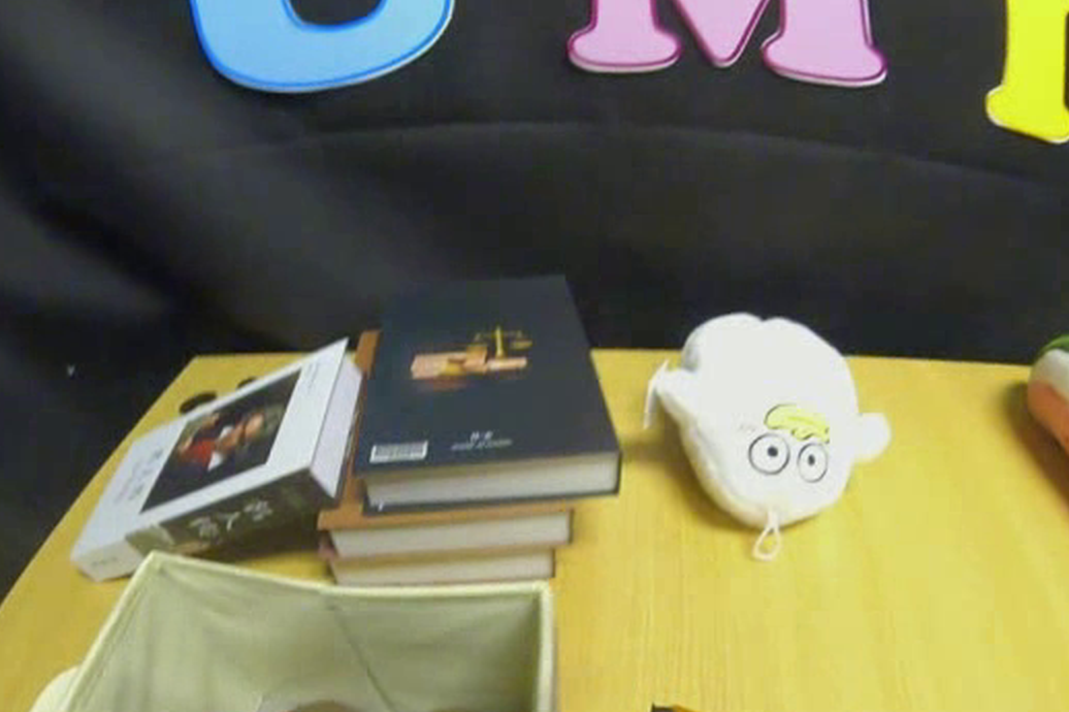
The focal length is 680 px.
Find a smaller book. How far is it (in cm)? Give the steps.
Position in the image: (516, 566)
Edges: (331, 567), (554, 565)
Size in pixels = √((554 - 331)² + (567 - 565)²) = 223 px
Real size ≈ 16.1 cm
Distance = focal length × real size / size in pixels = 680 × 16.1 / 223 = 49.1 cm
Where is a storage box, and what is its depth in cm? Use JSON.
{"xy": [232, 642], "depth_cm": 33.5}
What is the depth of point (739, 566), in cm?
47.1
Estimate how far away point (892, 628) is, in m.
0.40
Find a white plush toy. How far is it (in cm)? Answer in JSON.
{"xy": [756, 395], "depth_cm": 47.0}
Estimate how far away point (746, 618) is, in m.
0.43
